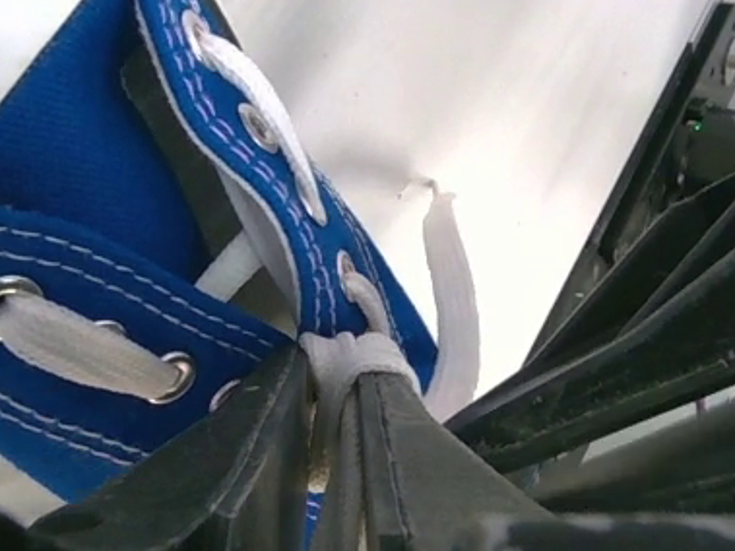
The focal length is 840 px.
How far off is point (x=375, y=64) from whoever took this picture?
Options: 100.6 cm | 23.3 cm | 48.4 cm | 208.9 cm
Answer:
23.3 cm
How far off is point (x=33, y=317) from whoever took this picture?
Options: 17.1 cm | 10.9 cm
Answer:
10.9 cm
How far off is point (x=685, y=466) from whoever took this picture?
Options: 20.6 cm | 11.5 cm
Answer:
11.5 cm
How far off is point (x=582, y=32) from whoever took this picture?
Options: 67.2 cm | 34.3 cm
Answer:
34.3 cm
